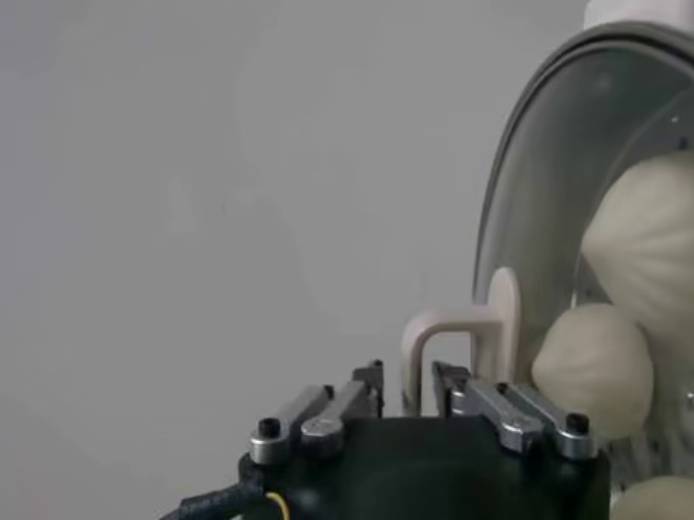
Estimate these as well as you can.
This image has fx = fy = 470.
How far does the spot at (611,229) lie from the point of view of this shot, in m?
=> Approximately 0.177 m.
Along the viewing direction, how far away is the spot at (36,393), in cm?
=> 52.2 cm from the camera.
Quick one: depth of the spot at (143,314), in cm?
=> Roughly 51.7 cm.
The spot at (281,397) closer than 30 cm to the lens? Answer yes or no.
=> no
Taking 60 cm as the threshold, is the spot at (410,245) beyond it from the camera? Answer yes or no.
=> no
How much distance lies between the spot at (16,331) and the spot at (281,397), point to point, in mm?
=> That's roughly 292 mm.
